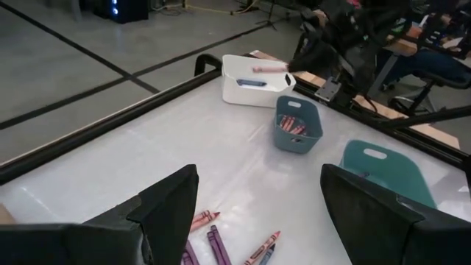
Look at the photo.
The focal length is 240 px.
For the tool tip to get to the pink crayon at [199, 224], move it 3 in to the left, 8 in down and 8 in forward.
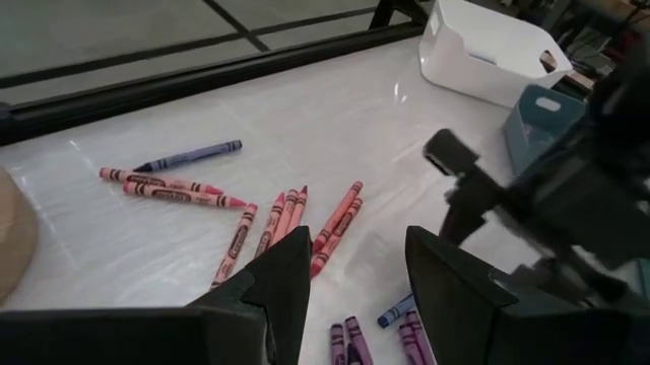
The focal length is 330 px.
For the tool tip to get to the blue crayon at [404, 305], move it 2 in to the right, 4 in down and 4 in forward.
